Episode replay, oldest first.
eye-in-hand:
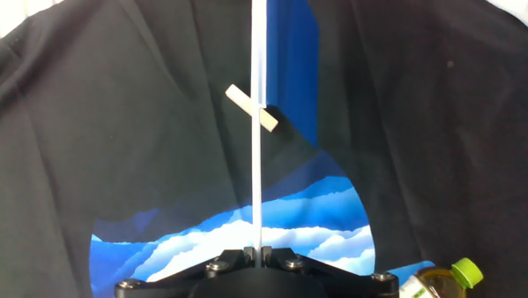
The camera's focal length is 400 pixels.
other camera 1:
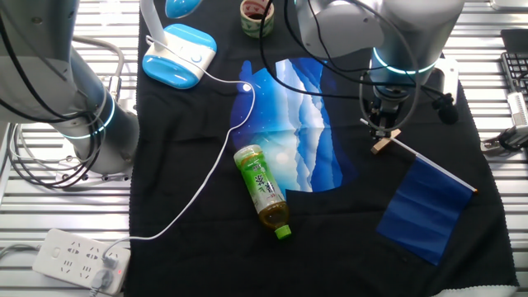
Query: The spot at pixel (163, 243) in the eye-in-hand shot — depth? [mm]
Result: 507
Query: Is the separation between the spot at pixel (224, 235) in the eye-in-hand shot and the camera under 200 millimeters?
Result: No.
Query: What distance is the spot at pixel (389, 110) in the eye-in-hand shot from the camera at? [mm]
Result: 512
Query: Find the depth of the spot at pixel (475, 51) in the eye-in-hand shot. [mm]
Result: 514
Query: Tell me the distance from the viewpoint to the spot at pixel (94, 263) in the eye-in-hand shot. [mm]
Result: 507
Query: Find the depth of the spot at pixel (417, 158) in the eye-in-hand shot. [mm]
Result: 509
